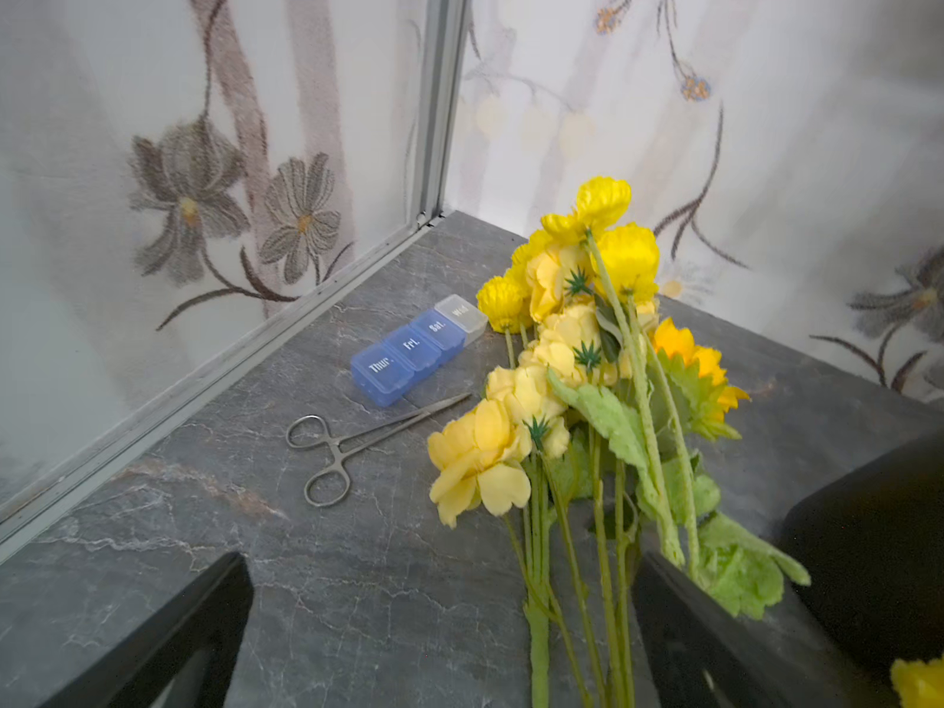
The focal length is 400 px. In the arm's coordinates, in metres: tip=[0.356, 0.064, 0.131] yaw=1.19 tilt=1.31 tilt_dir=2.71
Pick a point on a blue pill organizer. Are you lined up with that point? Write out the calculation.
Blue pill organizer: at (406, 356)
Going straight down, the gripper lands at: (392, 679)
Error right in the image ≈ -0.005 m (as if seen from straight overhead; perspective puts the point's pixel right of the landing spot)
Error up in the image ≈ 0.165 m
Image right, in the arm's axes = (cos(yaw), sin(yaw)) = (cos(1.19), sin(1.19)) = (0.372, 0.928)
Image up, in the arm's axes = (-sin(yaw), cos(yaw)) = (-0.928, 0.372)
Move = error right × image right + error up × image up = -0.005 × (0.372, 0.928) + 0.165 × (-0.928, 0.372) = (-0.155, 0.057) m
New position = tip + move = (0.356, 0.064) + (-0.155, 0.057) = (0.201, 0.121) m
Distance to move = √((-0.155)² + 0.057²) = 0.165 m
Lined up (within 0.02 m)? 0.165 ≥ 0.02, so no
